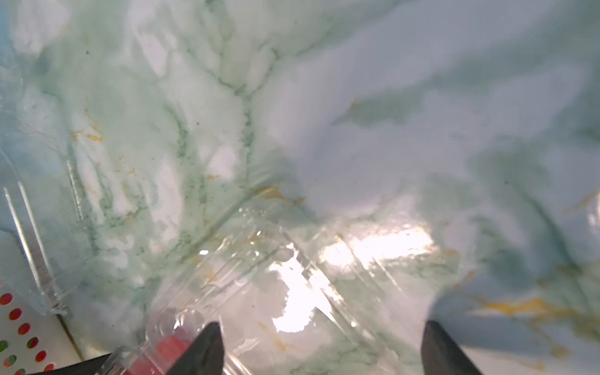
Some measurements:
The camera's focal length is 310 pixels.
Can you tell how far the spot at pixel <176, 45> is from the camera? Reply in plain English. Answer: About 9.8 cm.
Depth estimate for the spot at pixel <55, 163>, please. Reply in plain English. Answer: The depth is 16.4 cm.
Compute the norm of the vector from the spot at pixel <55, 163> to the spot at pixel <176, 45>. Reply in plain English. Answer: 11.4 cm
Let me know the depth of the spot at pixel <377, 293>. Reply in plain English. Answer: It's about 10.1 cm away.
